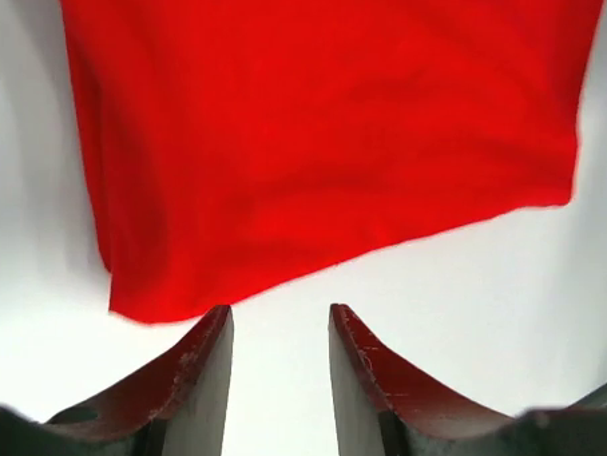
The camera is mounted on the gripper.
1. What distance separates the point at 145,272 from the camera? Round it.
Depth: 17 cm.
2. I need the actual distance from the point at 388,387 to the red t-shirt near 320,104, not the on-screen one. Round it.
I get 12 cm.
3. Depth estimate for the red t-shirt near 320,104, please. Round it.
Estimated at 19 cm.
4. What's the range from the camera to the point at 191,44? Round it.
I'd say 15 cm.
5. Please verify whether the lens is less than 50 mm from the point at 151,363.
no
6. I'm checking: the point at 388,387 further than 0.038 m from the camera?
yes
